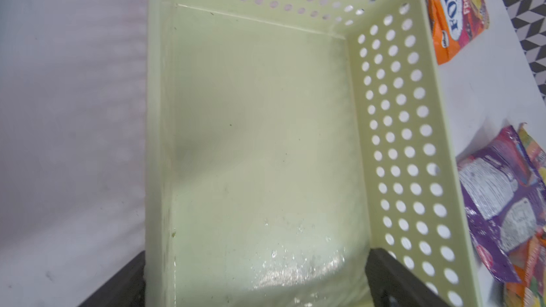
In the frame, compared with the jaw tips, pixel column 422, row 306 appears lower.
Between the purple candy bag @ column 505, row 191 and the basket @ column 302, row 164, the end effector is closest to the basket.
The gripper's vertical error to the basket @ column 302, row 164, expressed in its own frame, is 3.4 cm down.
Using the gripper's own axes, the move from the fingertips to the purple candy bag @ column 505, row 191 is 34.4 cm to the right, 11.6 cm down and 16.4 cm forward.
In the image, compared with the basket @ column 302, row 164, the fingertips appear lower.
